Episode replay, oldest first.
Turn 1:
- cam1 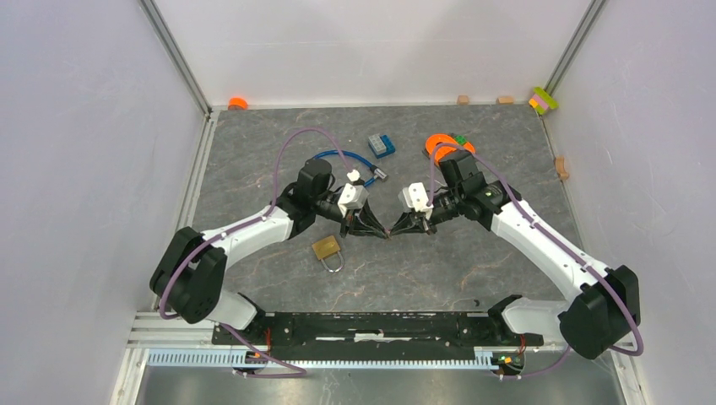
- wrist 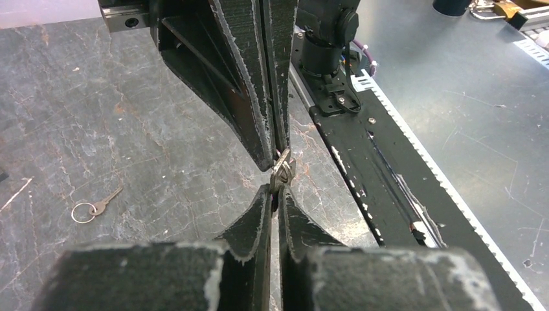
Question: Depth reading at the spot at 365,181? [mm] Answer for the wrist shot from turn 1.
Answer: 364 millimeters.

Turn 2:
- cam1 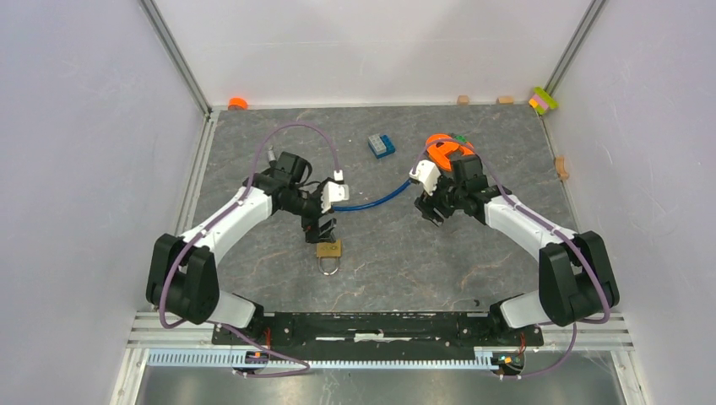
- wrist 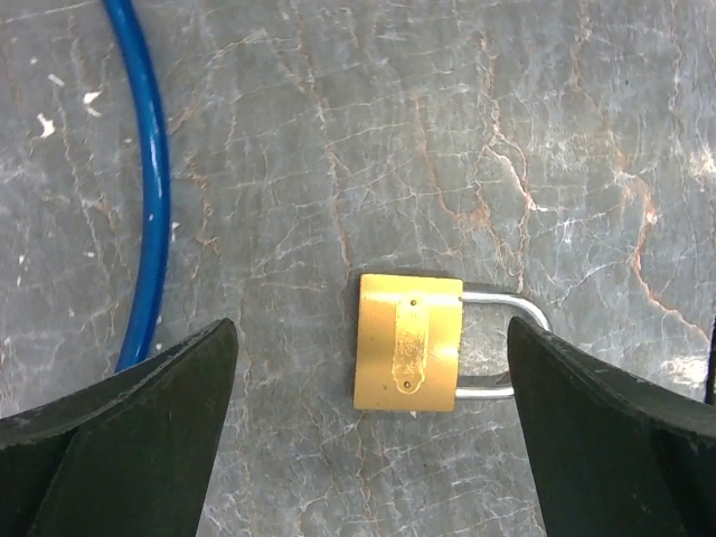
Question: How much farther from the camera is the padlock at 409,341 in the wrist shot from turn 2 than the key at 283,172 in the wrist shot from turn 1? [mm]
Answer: 100 millimeters.

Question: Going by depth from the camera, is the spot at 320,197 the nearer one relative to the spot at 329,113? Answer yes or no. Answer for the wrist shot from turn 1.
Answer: Yes.

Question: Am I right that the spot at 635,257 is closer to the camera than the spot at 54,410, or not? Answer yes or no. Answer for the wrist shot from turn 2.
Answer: No.

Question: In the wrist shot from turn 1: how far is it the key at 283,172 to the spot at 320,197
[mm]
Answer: 227 millimeters.

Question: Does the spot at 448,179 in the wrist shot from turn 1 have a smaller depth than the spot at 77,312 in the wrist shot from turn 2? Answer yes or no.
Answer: No.

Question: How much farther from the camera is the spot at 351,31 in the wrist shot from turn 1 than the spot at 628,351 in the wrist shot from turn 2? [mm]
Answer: 122 millimeters.

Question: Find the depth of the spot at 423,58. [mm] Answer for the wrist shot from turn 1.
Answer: 510 millimeters.

